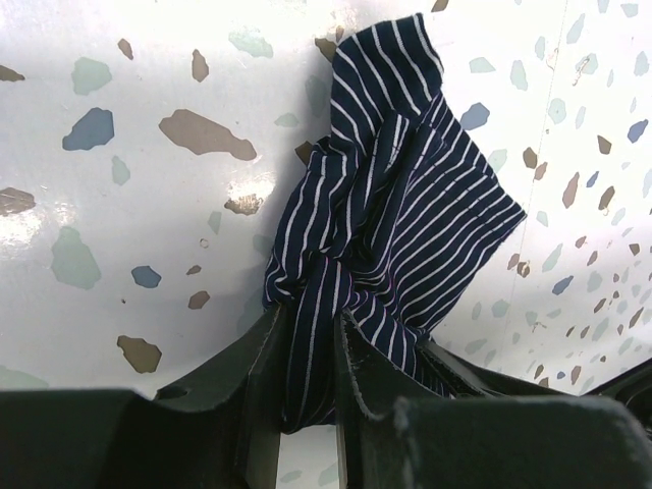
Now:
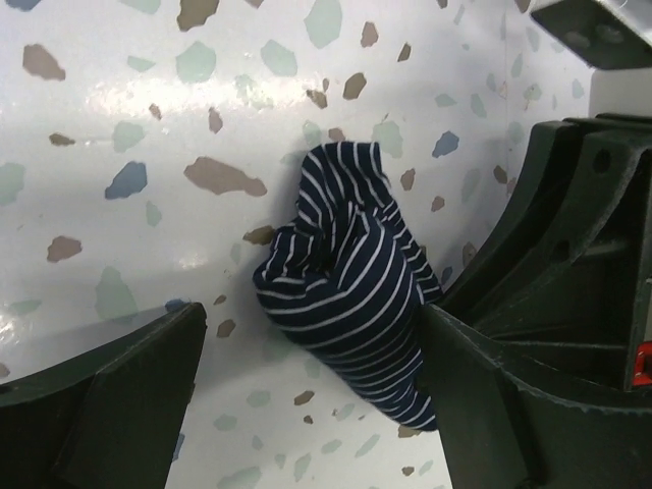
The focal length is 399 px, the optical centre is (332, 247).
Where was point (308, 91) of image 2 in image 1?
[317, 39]
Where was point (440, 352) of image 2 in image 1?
on the gripper
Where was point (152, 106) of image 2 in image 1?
[122, 41]
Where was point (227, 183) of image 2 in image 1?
[210, 143]
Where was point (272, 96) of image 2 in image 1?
[272, 42]
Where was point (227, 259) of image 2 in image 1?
[205, 227]
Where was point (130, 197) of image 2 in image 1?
[93, 149]
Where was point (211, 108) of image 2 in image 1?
[195, 51]
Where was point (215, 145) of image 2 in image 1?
[198, 96]
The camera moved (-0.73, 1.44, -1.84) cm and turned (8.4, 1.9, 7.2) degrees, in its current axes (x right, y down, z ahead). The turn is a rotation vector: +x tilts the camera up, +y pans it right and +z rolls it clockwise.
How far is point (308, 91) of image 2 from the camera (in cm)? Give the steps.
In image 1: (317, 39)
Lens distortion: small
Without the rotation = (317, 39) rotated by (-8.4, -1.9, -7.2) degrees = (284, 112)
Shift in x = 284 − 308 = -24 px
Pixels from centre = 284 − 332 = -48 px
Depth = (focal length × move right − pixels from centre × move ahead) / shift = (399 × (-0.73) − (-48) × (-1.84)) / (-24) = (-291.27 − 88.32) / (-24) = -379.59 / (-24) = 15.8 cm
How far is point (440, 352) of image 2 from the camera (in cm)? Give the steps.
In image 1: it moves with the camera, so can't triangulate
Depth ≈ 12.0 cm
